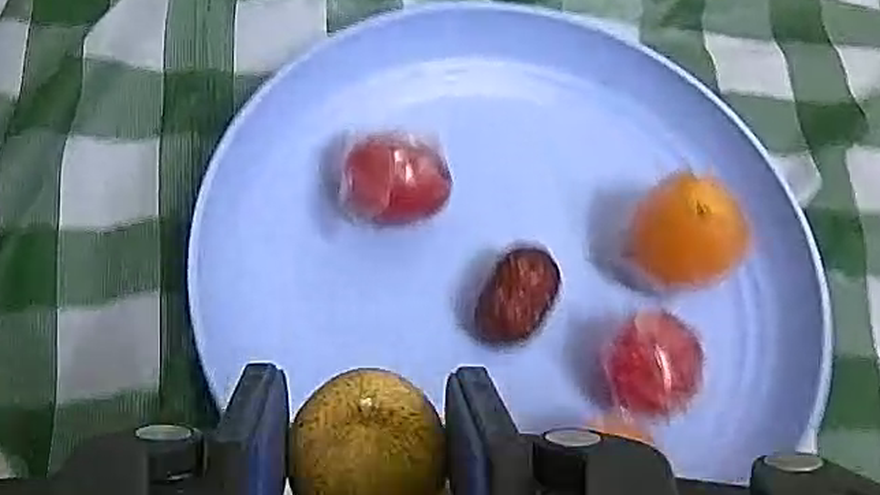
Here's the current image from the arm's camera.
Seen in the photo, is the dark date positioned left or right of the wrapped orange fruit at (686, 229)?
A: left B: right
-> A
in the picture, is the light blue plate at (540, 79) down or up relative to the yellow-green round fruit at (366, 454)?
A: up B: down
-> A
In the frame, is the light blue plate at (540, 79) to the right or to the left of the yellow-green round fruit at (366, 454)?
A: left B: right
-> B
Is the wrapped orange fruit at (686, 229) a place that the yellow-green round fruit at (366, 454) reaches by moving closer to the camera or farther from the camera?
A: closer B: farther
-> B
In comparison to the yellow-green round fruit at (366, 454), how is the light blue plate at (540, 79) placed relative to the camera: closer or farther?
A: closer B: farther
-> B
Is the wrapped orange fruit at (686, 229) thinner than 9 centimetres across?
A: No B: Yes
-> B
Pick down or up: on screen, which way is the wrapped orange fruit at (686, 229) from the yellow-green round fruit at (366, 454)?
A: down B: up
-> B
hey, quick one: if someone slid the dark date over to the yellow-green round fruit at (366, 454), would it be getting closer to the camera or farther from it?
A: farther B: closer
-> B
